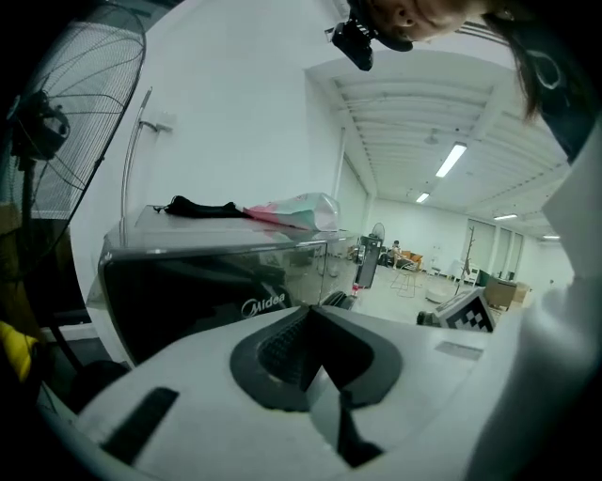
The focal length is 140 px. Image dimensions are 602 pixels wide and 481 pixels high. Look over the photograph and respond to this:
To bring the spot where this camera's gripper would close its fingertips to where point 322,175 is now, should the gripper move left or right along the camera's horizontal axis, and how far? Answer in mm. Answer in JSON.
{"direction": "right", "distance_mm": 195}

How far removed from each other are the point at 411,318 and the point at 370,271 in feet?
3.679

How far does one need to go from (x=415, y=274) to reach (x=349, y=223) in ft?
9.467

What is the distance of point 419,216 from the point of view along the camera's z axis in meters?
4.504

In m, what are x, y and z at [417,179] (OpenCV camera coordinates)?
(3.124, -1.655, 3.219)

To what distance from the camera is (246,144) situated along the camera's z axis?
0.774 m

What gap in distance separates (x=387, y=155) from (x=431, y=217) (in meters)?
3.485

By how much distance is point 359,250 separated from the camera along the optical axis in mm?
420

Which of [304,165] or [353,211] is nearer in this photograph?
[304,165]

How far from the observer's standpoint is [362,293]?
2.418 m

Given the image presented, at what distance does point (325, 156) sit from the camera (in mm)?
1627

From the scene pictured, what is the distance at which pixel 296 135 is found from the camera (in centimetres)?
112.1

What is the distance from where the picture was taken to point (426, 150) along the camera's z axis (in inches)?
75.41

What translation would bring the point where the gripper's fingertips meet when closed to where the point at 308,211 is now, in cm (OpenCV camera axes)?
(-0.1, -10.7, 16.7)

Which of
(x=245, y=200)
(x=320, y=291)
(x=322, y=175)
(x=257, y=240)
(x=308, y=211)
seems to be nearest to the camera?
(x=257, y=240)

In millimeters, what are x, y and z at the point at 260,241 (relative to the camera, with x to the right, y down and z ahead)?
(-37, 3, 111)

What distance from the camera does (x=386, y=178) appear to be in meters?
3.882

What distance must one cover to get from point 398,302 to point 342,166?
275.1 centimetres

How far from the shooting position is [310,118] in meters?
1.210

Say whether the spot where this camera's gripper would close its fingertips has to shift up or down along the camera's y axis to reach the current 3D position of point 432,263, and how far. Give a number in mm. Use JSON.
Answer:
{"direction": "down", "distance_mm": 821}

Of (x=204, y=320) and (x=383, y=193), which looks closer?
(x=204, y=320)

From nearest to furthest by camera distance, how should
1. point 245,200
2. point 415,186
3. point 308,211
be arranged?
point 308,211 → point 245,200 → point 415,186

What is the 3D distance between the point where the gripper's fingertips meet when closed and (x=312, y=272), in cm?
6.4

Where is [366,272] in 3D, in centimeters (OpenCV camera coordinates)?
(118.1, 66.8, 260.4)

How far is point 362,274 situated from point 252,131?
2718mm

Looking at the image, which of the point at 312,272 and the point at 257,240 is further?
the point at 312,272

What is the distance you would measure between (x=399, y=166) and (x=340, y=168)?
6.995 feet
